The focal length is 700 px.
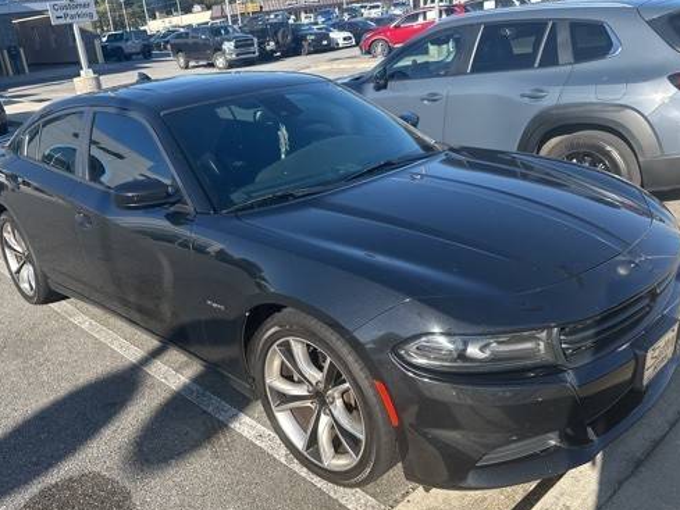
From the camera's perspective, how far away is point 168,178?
11.1ft

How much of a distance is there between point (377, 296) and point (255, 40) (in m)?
27.7

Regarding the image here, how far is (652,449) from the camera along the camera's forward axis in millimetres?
2921

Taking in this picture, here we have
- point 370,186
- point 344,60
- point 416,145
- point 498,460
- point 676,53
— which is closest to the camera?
point 498,460

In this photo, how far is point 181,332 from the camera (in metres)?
3.44

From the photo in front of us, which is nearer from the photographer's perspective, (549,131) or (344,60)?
(549,131)

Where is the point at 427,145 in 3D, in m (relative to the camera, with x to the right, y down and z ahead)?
(0.51, -0.64, 4.11)

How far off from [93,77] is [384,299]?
807 inches

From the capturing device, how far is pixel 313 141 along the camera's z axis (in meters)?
3.70

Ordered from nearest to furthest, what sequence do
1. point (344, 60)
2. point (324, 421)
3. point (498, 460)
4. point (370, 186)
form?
point (498, 460), point (324, 421), point (370, 186), point (344, 60)

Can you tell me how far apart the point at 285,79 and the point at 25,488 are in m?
2.60

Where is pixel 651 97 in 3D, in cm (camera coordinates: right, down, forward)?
(232, -117, 537)

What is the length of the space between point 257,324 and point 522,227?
117cm

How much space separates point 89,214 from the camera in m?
3.86

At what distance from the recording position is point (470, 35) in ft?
21.6

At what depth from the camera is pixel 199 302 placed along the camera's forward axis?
10.6ft

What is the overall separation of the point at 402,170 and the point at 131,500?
2045 mm

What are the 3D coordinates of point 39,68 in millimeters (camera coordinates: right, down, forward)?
(-20333, -12608, 46905)

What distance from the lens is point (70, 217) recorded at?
408 cm

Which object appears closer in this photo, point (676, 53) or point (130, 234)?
point (130, 234)

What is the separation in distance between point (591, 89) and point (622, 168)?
0.68 meters

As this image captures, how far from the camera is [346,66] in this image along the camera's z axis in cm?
2305

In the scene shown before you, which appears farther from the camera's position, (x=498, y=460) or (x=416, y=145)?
(x=416, y=145)
